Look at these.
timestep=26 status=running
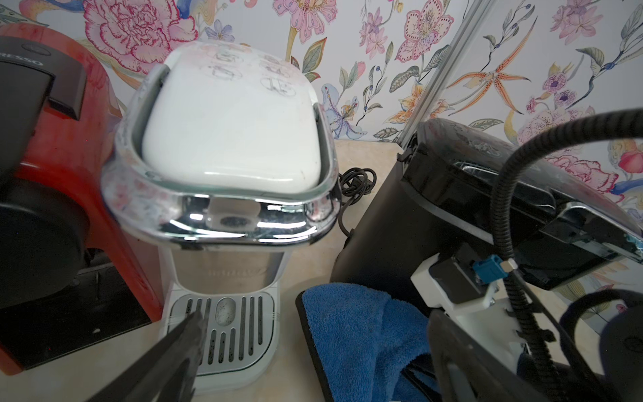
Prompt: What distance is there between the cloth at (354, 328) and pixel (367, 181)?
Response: 34.7 centimetres

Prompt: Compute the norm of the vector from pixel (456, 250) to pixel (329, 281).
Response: 18.9 centimetres

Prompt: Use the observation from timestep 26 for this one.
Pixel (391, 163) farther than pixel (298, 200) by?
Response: 58.1 centimetres

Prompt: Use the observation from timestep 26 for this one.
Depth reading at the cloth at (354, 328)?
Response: 21.7 centimetres

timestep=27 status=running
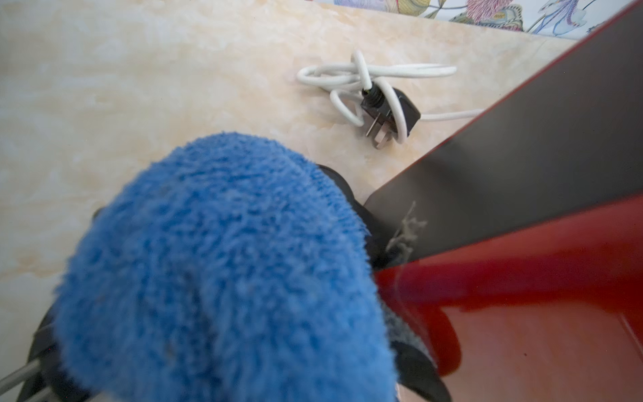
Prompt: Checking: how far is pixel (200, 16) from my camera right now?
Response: 20.9 centimetres

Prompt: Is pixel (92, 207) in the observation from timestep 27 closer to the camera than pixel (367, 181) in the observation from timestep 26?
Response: Yes

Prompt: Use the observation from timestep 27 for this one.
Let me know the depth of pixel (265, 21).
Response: 23.1 centimetres

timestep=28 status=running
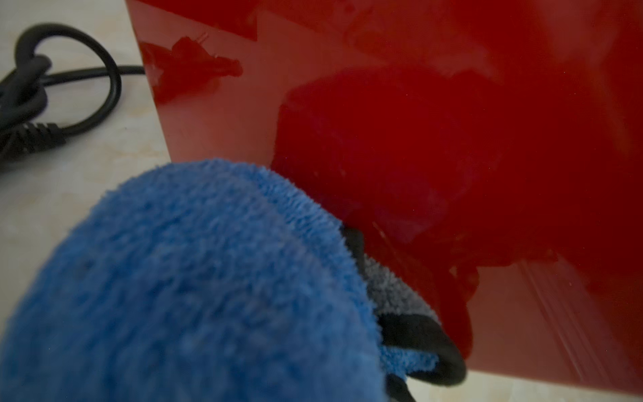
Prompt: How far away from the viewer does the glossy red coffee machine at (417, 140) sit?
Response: 5.8 centimetres

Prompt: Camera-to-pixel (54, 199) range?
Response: 14.3 centimetres

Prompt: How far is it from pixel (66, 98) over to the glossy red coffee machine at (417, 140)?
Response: 25.1 centimetres

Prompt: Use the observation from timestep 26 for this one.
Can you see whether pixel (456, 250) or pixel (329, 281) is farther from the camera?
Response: Pixel (329, 281)

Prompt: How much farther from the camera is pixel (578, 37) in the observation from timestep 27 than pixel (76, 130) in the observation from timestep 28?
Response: 34.4 centimetres

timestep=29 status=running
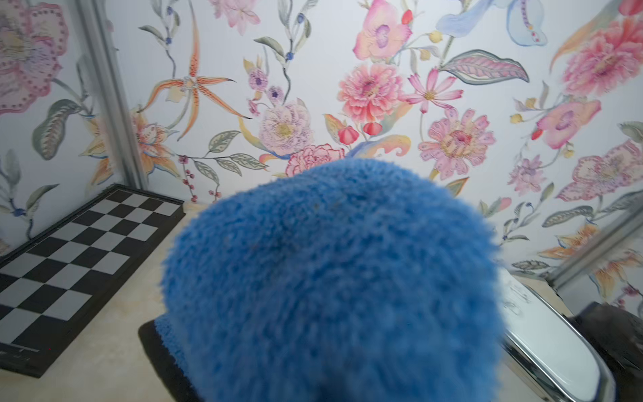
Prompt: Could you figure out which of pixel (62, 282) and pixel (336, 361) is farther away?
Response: Pixel (62, 282)

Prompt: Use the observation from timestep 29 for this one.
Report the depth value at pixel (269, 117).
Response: 47.5 centimetres

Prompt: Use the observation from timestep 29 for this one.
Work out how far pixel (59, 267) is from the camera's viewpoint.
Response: 35.2 centimetres

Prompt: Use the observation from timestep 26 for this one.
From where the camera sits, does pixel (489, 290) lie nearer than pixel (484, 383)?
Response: No

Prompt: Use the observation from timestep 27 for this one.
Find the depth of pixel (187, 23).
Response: 20.3 centimetres

